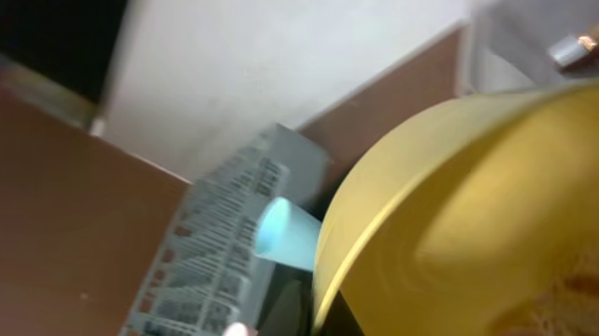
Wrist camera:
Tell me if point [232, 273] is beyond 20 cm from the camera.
Yes

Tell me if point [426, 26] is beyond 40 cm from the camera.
Yes

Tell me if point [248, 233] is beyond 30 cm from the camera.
Yes

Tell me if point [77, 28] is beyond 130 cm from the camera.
No

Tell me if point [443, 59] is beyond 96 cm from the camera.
No

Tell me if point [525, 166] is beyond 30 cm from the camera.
No

